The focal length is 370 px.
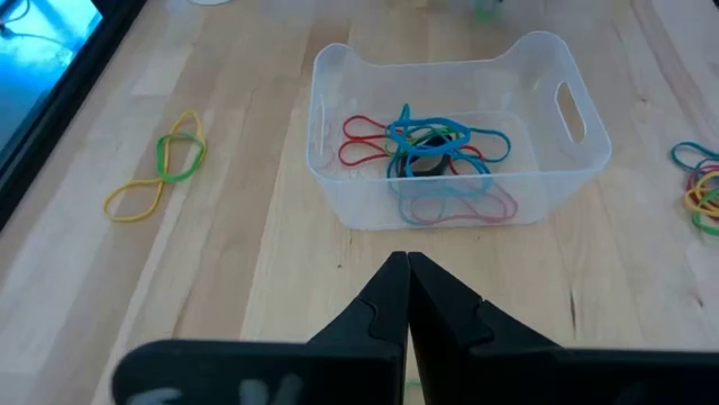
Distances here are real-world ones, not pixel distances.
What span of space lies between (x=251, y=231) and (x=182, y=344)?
0.909ft

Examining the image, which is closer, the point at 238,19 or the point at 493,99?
the point at 493,99

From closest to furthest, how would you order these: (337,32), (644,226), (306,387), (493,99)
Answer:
(306,387) < (644,226) < (493,99) < (337,32)

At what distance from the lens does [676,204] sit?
11.42 inches

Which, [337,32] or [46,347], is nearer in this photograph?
[46,347]

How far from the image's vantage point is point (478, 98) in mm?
347

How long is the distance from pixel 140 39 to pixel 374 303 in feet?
1.713

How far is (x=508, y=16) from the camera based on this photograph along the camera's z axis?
1.401 ft

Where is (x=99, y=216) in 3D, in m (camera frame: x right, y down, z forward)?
(-0.234, 0.009, 0.320)

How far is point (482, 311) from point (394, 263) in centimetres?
3.2

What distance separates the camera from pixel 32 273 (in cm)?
29.5

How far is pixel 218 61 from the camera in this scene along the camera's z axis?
41.9 centimetres

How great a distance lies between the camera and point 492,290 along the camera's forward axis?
265 mm

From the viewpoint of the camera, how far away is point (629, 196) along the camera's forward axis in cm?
29.6

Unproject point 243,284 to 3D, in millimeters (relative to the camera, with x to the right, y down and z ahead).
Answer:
(-92, 60, 280)

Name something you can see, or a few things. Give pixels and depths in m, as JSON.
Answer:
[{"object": "bin", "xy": [461, 128], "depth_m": 0.311}]

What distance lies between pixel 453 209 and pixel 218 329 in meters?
0.192

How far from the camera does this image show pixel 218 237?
0.301 m
